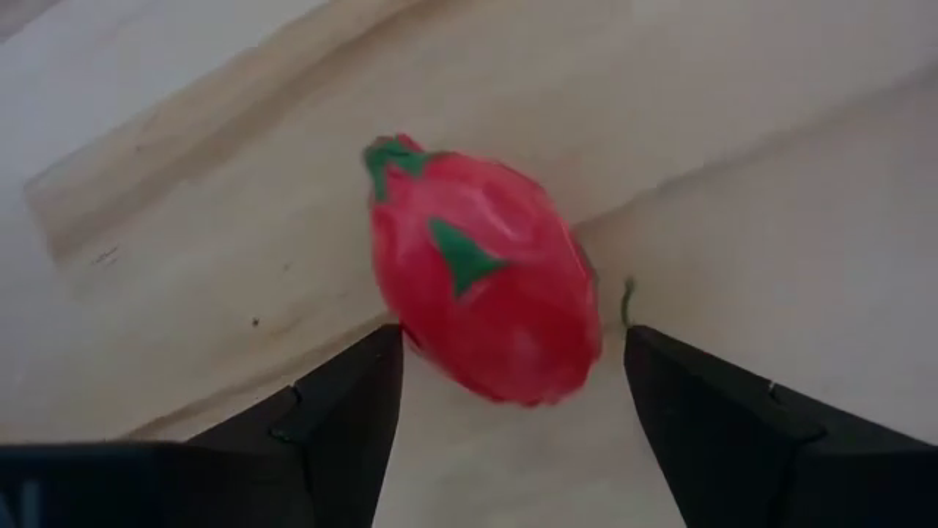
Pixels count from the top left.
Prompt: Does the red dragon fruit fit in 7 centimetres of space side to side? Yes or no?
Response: Yes

